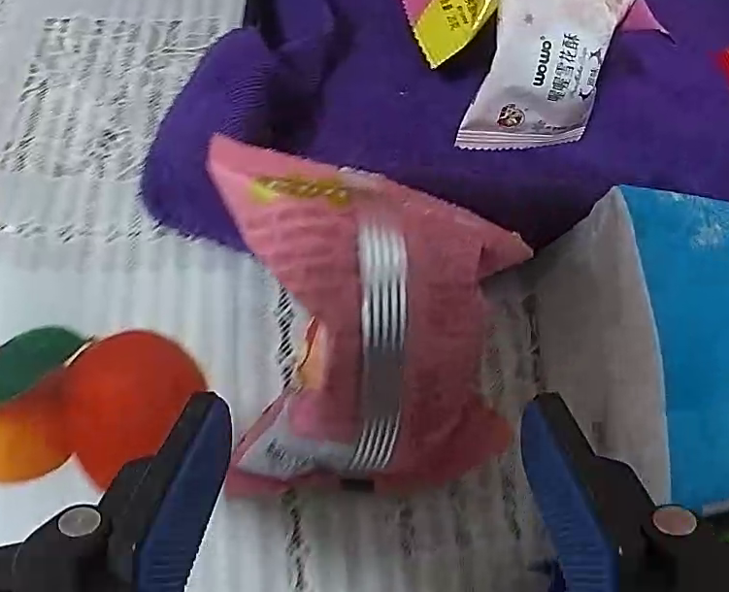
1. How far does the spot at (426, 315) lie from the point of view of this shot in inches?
4.6 in
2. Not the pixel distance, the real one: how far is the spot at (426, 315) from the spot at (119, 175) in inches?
4.7 in
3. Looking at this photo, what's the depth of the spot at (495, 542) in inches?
6.2 in
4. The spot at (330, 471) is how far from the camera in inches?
5.5 in
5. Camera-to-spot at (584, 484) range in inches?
3.3 in
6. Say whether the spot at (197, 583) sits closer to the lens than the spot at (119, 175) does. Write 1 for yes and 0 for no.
1
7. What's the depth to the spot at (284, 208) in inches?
4.8 in
